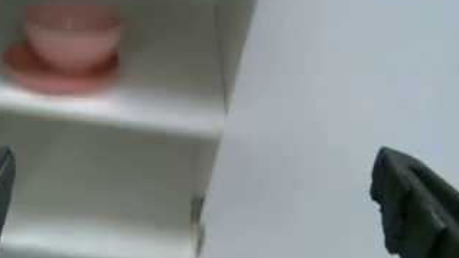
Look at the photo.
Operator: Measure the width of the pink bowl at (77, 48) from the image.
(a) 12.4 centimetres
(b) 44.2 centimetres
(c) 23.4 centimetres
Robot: (a) 12.4 centimetres
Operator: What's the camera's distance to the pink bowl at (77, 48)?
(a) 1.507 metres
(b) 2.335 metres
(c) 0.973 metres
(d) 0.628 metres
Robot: (d) 0.628 metres
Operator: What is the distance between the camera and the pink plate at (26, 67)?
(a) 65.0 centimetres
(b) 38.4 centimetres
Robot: (a) 65.0 centimetres
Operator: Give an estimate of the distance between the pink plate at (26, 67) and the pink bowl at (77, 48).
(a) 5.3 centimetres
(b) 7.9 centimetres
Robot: (b) 7.9 centimetres
